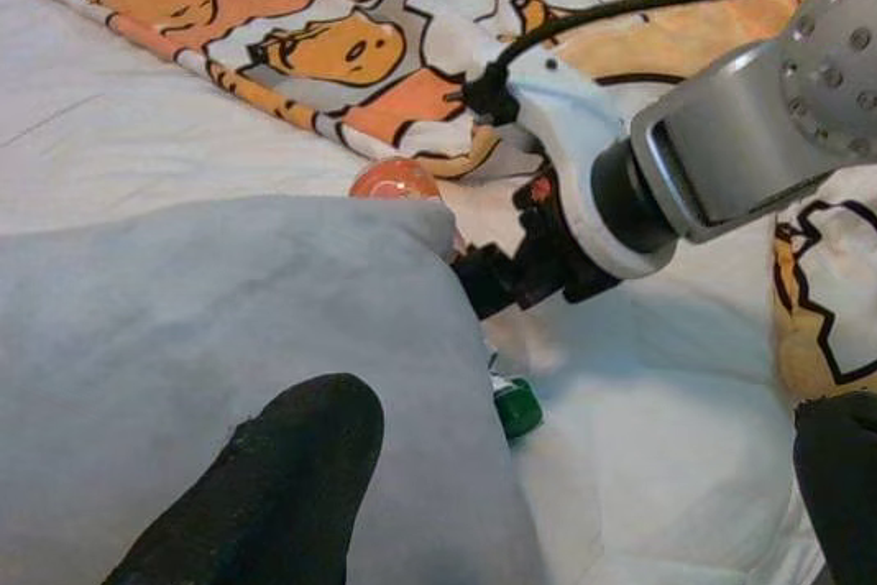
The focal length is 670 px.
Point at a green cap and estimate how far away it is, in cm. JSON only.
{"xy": [519, 411], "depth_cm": 34.3}
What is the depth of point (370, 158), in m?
0.491
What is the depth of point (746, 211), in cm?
24.4
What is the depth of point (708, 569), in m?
0.338
